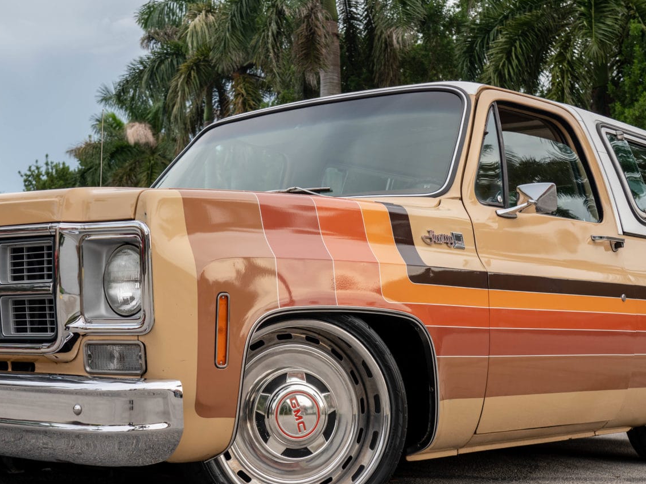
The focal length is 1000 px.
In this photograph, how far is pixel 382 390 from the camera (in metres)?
3.93

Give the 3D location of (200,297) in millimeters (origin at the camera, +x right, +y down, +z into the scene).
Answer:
(-417, 190, 3364)

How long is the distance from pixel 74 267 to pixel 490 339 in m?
1.89

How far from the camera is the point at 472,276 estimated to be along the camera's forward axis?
433 centimetres

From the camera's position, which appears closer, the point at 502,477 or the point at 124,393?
the point at 124,393

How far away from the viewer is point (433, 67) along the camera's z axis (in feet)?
106

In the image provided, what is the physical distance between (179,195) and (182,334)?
1.61ft

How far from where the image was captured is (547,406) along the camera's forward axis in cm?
472

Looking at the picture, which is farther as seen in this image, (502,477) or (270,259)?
(502,477)

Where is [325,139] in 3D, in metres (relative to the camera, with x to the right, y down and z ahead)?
(0.01, -0.50, 4.85)

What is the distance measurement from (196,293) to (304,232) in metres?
0.56

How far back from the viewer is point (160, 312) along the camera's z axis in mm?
3283

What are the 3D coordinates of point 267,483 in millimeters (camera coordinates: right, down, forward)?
(-209, 914, 3727)

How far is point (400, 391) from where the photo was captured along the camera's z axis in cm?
395

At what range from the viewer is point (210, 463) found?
3544 millimetres

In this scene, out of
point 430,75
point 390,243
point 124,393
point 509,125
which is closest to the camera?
point 124,393

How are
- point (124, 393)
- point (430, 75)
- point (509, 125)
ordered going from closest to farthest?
1. point (124, 393)
2. point (509, 125)
3. point (430, 75)

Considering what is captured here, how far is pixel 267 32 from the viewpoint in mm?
20594

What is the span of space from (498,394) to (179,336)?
171cm

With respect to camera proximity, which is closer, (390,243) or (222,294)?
(222,294)

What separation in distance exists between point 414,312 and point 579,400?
132 centimetres

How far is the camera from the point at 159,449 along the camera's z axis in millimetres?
3234

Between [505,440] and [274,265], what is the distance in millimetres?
1676
